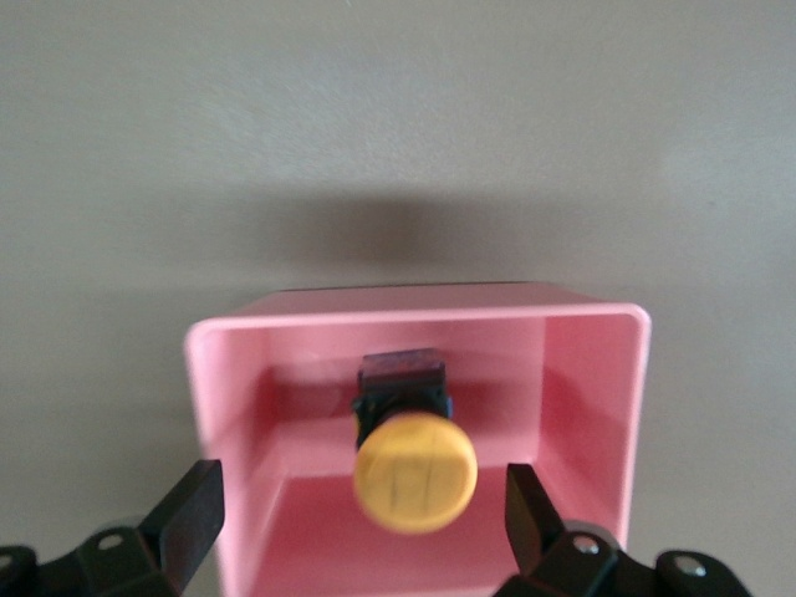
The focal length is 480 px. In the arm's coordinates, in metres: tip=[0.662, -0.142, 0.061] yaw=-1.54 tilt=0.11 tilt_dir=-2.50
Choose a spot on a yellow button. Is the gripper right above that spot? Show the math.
Yellow button: pixel (416, 469)
Spot straight below the gripper: (369, 475)
Offset right in the image ≈ 0.015 m
Offset up in the image ≈ 0.010 m
Image right, in the arm's axes = (cos(yaw), sin(yaw)) = (cos(-1.54), sin(-1.54)) = (0.031, -1.000)
Image up, in the arm's axes = (-sin(yaw), cos(yaw)) = (1.000, 0.031)
Move = offset right · image right + offset up · image up = 0.015 · (0.031, -1.000) + 0.010 · (1.000, 0.031) = (0.010, -0.015) m
Goal = tip + move = (0.662, -0.142) + (0.010, -0.015) = (0.672, -0.157) m
Length of the move = √(0.010² + (-0.015)²) = 0.018 m
Lined up (within 0.02 m)? 0.018 < 0.02, so yes
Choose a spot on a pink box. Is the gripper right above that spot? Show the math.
Pink box: pixel (545, 361)
Spot straight below the gripper: (369, 475)
Offset right in the image ≈ 0.085 m
Offset up in the image ≈ 0.015 m
Image right, in the arm's axes = (cos(yaw), sin(yaw)) = (cos(-1.54), sin(-1.54)) = (0.031, -1.000)
Image up, in the arm's axes = (-sin(yaw), cos(yaw)) = (1.000, 0.031)
Move = offset right · image right + offset up · image up = 0.085 · (0.031, -1.000) + 0.015 · (1.000, 0.031) = (0.018, -0.085) m
Goal = tip + move = (0.662, -0.142) + (0.018, -0.085) = (0.680, -0.227) m
Length of the move = √(0.018² + (-0.085)²) = 0.087 m
Lined up (within 0.02 m)? 0.087 ≥ 0.02, so no
